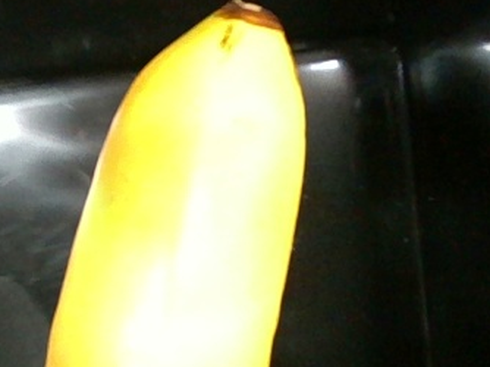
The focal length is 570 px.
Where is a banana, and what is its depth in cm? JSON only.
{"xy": [167, 314], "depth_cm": 10.4}
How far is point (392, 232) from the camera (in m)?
0.181
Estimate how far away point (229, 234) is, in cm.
10.7
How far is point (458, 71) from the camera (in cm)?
15.0
